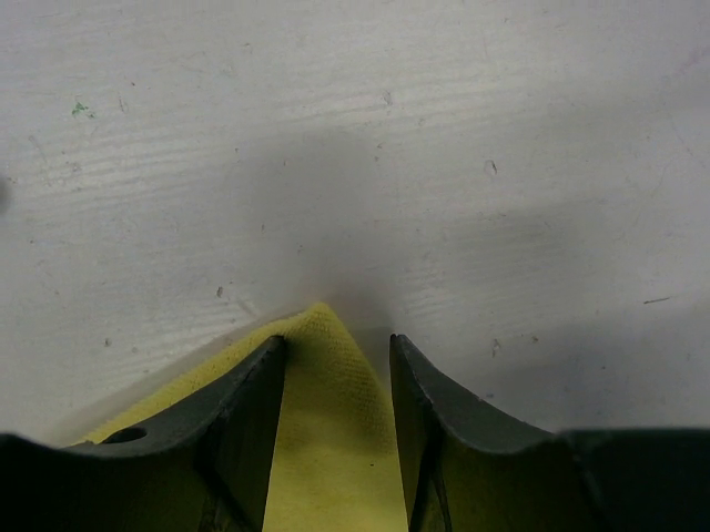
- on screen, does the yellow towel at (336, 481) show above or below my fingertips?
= below
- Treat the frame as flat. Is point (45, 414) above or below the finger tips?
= below
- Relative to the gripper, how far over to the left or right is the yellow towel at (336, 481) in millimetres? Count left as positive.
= +2
